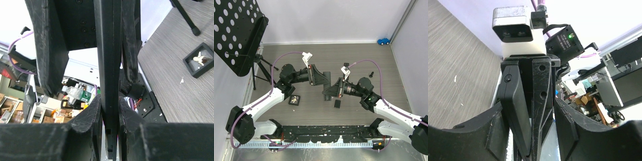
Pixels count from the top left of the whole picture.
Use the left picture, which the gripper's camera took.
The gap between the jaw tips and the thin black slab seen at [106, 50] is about 8.3 centimetres.
